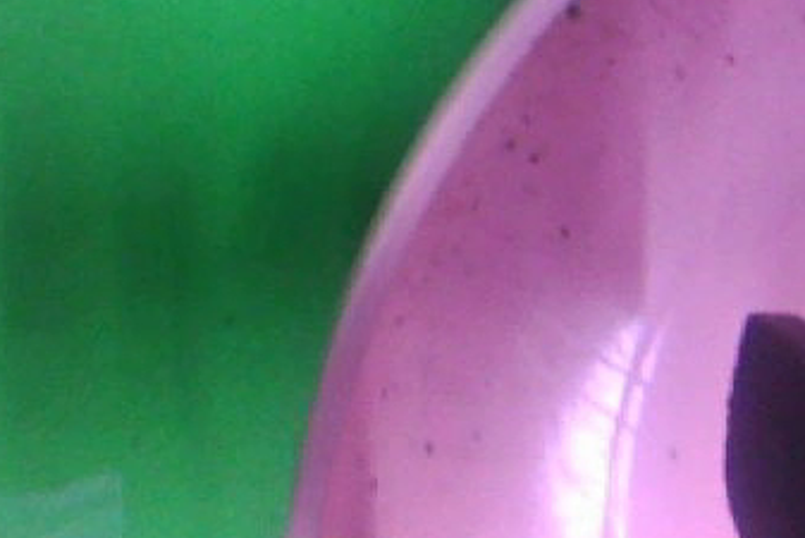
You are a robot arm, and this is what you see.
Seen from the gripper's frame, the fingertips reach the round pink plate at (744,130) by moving 50 mm to the right, 20 mm up and 26 mm forward.
